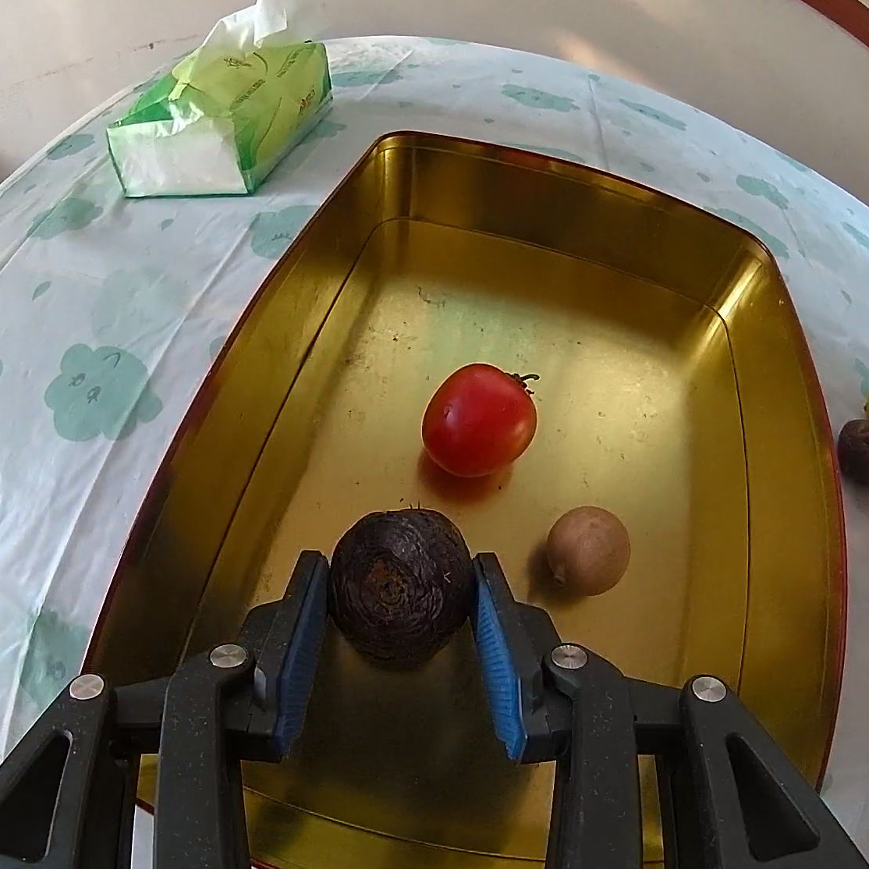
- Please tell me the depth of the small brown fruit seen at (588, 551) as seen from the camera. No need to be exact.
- 12 cm
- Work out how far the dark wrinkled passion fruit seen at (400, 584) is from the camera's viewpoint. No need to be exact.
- 11 cm
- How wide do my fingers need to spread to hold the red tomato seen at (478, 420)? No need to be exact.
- 3 cm
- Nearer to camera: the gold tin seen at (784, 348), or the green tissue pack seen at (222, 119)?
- The gold tin
